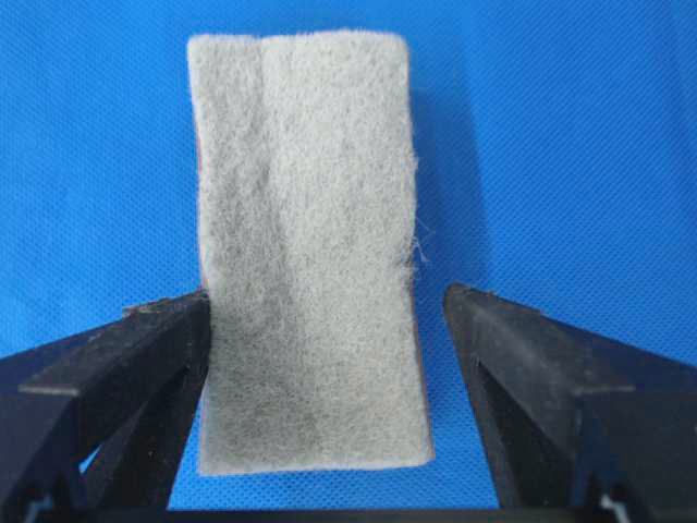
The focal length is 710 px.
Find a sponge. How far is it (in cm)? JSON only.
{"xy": [308, 198], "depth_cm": 16.5}
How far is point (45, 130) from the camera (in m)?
0.20
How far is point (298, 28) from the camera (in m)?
0.21
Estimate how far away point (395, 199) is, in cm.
16.9
